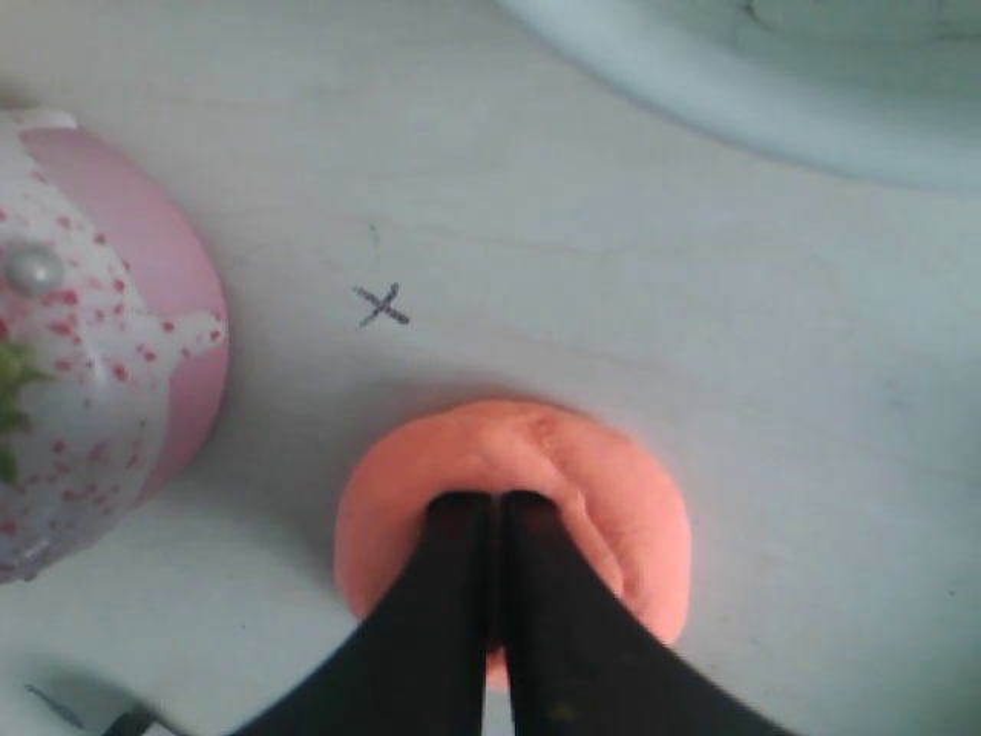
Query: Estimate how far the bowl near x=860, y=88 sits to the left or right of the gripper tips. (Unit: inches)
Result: 1.2 to the right
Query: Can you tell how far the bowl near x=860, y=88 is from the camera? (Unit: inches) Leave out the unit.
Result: 2.6
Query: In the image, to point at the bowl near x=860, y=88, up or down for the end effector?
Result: up
